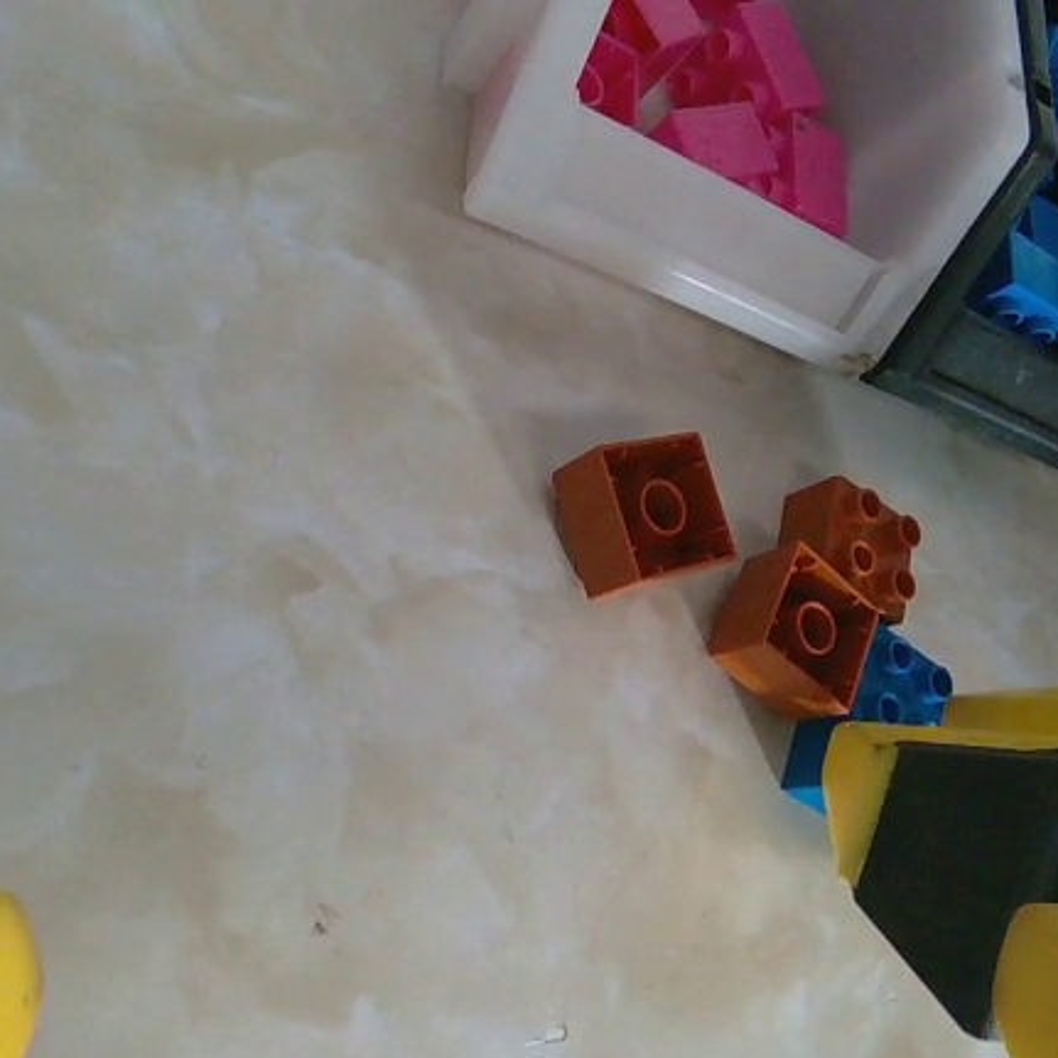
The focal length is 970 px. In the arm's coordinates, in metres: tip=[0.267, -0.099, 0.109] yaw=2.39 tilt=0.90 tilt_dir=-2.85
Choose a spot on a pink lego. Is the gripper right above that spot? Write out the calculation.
Pink lego: at (725, 141)
Spot straight below the gripper: (224, 918)
Error right in the image ≈ 0.096 m
Error up in the image ≈ 0.184 m
Image right, in the arm's axes = (cos(yaw), sin(yaw)) = (cos(2.39), sin(2.39)) = (-0.731, 0.683)
Image up, in the arm's axes = (-sin(yaw), cos(yaw)) = (-0.683, -0.731)
Move = error right × image right + error up × image up = 0.096 × (-0.731, 0.683) + 0.184 × (-0.683, -0.731) = (-0.196, -0.069) m
Target = tip + move = (0.267, -0.099) + (-0.196, -0.069) = (0.071, -0.168) m
Length of the move = √((-0.196)² + (-0.069)²) = 0.208 m
Lined up (within 0.02 m)? 0.208 ≥ 0.02, so no
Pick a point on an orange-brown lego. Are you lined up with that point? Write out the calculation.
Orange-brown lego: at (641, 516)
Spot straight below the gripper: (224, 918)
Error right in the image ≈ 0.077 m
Error up in the image ≈ 0.084 m
Image right, in the arm's axes = (cos(yaw), sin(yaw)) = (cos(2.39), sin(2.39)) = (-0.731, 0.683)
Image up, in the arm's axes = (-sin(yaw), cos(yaw)) = (-0.683, -0.731)
Move = error right × image right + error up × image up = 0.077 × (-0.731, 0.683) + 0.084 × (-0.683, -0.731) = (-0.114, -0.009) m
Target = tip + move = (0.267, -0.099) + (-0.114, -0.009) = (0.153, -0.108) m
Length of the move = √((-0.114)² + (-0.009)²) = 0.114 m
Lined up (within 0.02 m)? 0.114 ≥ 0.02, so no
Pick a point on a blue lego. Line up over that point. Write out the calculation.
Blue lego: at (904, 688)
Spot straight below the gripper: (224, 918)
Error right in the image ≈ 0.165 m
Error up in the image ≈ 0.056 m
Image right, in the arm's axes = (cos(yaw), sin(yaw)) = (cos(2.39), sin(2.39)) = (-0.731, 0.683)
Image up, in the arm's axes = (-sin(yaw), cos(yaw)) = (-0.683, -0.731)
Move = error right × image right + error up × image up = 0.165 × (-0.731, 0.683) + 0.056 × (-0.683, -0.731) = (-0.159, 0.072) m
Target = tip + move = (0.267, -0.099) + (-0.159, 0.072) = (0.108, -0.027) m
Length of the move = √((-0.159)² + 0.072²) = 0.175 m
Lined up already (within 0.02 m)? 0.175 ≥ 0.02, so no
